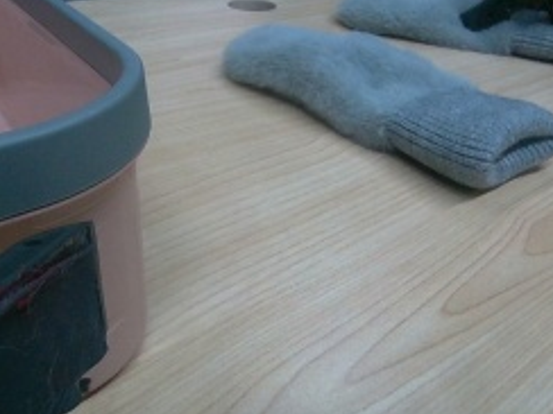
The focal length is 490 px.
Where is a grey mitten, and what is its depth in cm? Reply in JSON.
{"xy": [404, 107], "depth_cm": 26.8}
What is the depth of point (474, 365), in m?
0.166
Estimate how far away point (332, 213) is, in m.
0.230
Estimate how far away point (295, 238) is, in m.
0.214
